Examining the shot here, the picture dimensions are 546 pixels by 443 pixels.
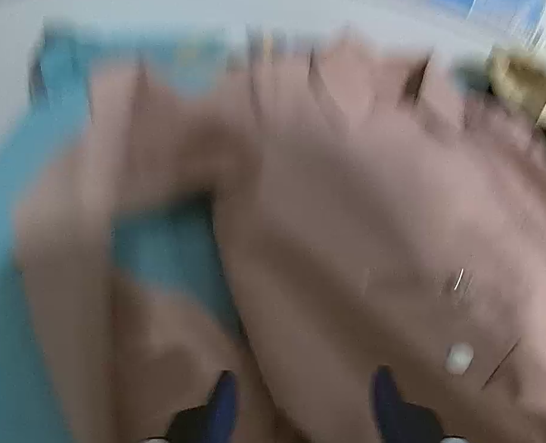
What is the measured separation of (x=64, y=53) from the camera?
0.378 meters

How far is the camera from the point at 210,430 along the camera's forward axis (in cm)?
7.5

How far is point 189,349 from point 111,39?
40.1 cm

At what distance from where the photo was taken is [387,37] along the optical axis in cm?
44.9

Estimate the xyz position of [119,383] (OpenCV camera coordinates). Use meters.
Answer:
(-0.075, 0.073, 0.153)

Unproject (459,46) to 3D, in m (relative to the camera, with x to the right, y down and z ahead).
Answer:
(0.265, -0.275, 0.458)

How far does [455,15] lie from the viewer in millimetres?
421

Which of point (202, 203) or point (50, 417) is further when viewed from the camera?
point (202, 203)

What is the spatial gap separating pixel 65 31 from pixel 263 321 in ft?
1.457

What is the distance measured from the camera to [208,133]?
24.5cm

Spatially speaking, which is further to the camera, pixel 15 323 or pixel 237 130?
pixel 237 130

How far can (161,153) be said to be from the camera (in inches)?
9.18

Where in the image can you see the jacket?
[391,233]

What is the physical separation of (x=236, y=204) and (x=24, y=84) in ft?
1.283

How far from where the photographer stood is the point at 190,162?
241 mm

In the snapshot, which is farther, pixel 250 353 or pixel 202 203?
pixel 202 203

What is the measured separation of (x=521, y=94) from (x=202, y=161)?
18.13 inches

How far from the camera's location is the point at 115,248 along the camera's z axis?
21.3 cm
